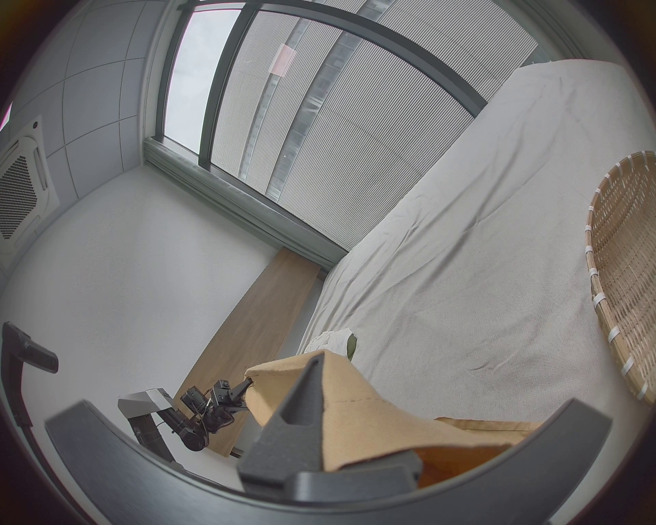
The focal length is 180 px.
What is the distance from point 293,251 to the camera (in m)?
1.522

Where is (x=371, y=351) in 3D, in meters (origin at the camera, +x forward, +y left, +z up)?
(0.457, -0.122, -0.245)

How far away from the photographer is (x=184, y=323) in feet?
2.864

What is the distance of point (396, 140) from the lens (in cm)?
89.4

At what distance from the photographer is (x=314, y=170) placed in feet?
3.842

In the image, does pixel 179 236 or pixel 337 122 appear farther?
pixel 179 236

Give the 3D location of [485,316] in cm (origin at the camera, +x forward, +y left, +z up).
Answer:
(22.5, -26.1, -8.8)

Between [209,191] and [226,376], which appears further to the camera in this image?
[209,191]

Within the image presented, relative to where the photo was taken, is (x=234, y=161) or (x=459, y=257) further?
(x=234, y=161)

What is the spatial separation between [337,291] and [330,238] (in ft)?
1.955

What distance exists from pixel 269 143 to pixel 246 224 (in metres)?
0.713

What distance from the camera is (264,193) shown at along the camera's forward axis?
1.432 metres

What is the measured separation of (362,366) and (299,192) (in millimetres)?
1261

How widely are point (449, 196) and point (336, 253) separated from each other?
102.2 centimetres

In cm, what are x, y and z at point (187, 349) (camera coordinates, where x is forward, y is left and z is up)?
(79.8, 81.6, -49.8)

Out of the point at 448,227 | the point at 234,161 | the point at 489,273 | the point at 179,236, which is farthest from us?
the point at 234,161

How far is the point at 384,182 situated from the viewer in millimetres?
1070

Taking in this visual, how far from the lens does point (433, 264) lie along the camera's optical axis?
1.388 ft

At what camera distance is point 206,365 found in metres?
0.780

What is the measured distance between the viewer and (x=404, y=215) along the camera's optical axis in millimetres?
802

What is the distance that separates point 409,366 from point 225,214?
1739mm

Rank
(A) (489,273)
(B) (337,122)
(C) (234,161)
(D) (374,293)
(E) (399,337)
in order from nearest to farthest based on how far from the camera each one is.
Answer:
(A) (489,273) < (E) (399,337) < (D) (374,293) < (B) (337,122) < (C) (234,161)

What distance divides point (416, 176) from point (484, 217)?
0.807m
